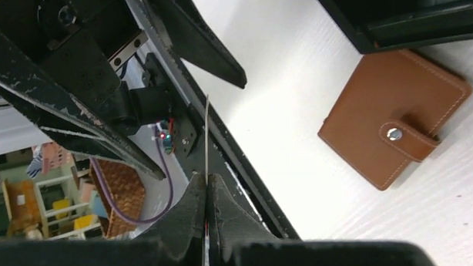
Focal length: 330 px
Along the camera's viewing axis, the wallet is 24.5 cm out.
The physical width of the wallet comes out to 8.3 cm.
